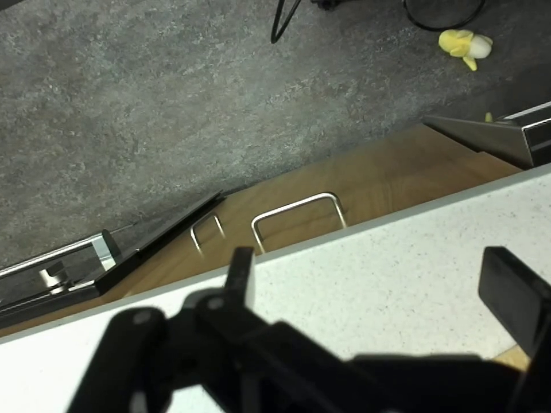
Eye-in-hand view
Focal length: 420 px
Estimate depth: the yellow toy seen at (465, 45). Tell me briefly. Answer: 1043 millimetres from the camera.
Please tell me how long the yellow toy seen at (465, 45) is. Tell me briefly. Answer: 116 millimetres or so.
